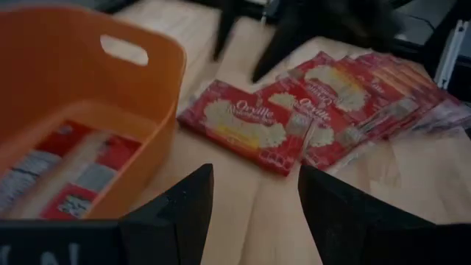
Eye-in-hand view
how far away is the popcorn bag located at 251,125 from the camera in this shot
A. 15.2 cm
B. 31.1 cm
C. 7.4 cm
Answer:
B
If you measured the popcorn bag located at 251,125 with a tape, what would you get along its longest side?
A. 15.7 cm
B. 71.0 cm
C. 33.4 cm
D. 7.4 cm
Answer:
A
